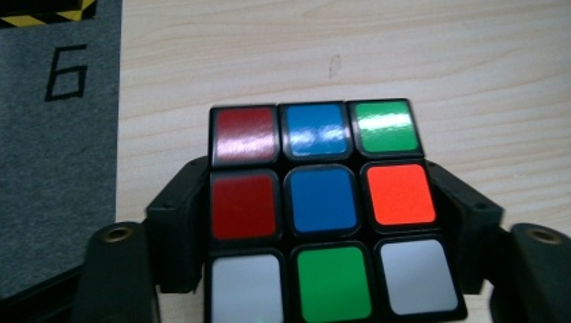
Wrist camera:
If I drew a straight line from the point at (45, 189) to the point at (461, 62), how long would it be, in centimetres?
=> approx 99.3cm
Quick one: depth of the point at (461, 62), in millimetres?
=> Looks like 158mm.
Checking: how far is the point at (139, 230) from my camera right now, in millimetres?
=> About 65mm from the camera.
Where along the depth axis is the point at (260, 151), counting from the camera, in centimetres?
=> Somewhere near 6.5cm.
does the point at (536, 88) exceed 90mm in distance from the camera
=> Yes
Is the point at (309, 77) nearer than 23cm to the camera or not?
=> Yes
